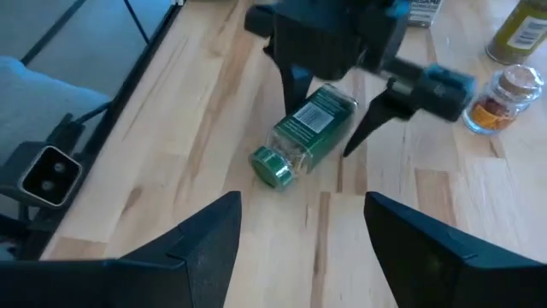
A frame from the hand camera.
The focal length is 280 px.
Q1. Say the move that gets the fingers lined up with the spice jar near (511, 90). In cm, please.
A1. You point straight at the spice jar near (511, 90) after moving 19.4 cm right and 2.4 cm up.

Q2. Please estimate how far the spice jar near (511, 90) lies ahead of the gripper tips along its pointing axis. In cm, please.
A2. The forward offset of the spice jar near (511, 90) from the gripper's fingertips along the gripper's axis is 15.0 cm.

